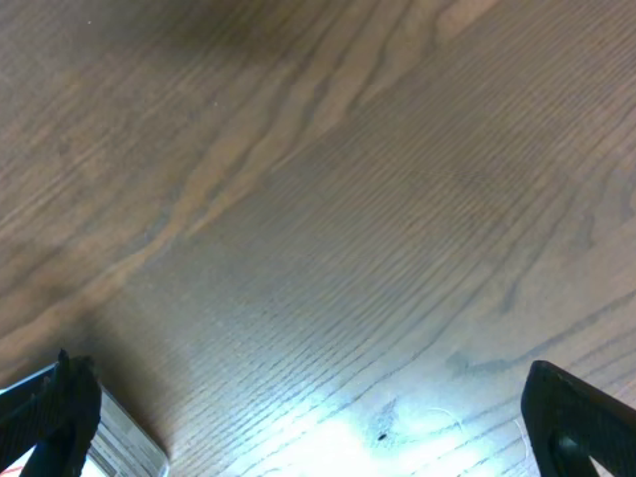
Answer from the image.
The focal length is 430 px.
The distance from the camera to the surface at (316, 147) is 0.296 m.
The depth of the surface at (123, 388) is 0.301 m.
The distance from the camera to the surface at (492, 424) is 0.312 m.
